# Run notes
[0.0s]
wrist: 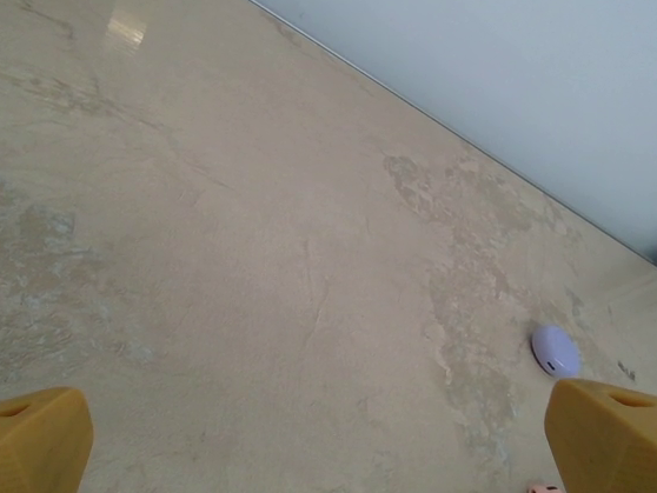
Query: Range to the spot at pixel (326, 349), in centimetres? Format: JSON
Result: {"estimate_cm": 29.0}
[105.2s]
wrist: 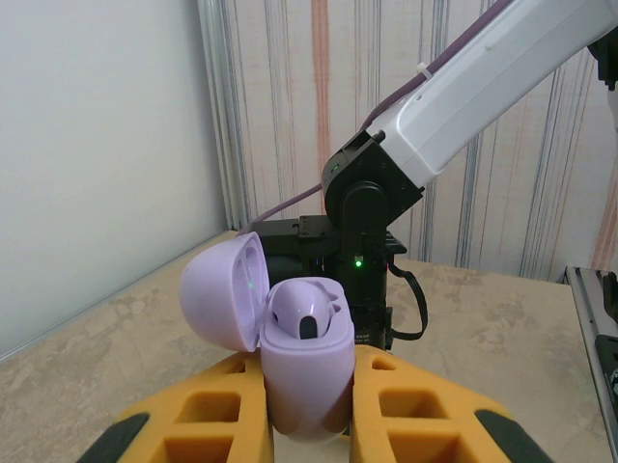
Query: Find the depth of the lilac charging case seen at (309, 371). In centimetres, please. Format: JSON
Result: {"estimate_cm": 7.1}
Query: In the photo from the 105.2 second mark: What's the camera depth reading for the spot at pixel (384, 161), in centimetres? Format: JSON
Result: {"estimate_cm": 27.4}
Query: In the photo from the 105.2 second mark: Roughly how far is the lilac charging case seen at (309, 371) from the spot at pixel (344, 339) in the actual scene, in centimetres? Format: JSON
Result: {"estimate_cm": 0.9}
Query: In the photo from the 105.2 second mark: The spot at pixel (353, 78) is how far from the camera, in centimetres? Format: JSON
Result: {"estimate_cm": 73.6}
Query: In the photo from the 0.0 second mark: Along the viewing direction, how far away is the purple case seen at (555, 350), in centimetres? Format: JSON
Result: {"estimate_cm": 41.6}
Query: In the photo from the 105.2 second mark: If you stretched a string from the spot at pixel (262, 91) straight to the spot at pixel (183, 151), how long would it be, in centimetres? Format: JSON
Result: {"estimate_cm": 23.2}
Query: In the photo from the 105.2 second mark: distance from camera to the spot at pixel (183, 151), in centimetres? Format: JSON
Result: {"estimate_cm": 88.4}
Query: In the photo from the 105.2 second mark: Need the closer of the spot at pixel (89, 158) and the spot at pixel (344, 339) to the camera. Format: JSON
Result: {"estimate": "spot at pixel (344, 339)"}
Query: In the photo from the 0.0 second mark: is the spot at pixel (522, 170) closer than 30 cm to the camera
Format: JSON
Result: {"estimate": false}
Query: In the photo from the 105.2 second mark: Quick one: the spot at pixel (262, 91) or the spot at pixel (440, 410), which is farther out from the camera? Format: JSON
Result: {"estimate": "spot at pixel (262, 91)"}
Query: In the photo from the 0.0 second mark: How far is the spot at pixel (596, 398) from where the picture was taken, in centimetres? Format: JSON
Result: {"estimate_cm": 8.0}
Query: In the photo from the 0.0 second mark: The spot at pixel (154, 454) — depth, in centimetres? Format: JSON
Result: {"estimate_cm": 20.0}
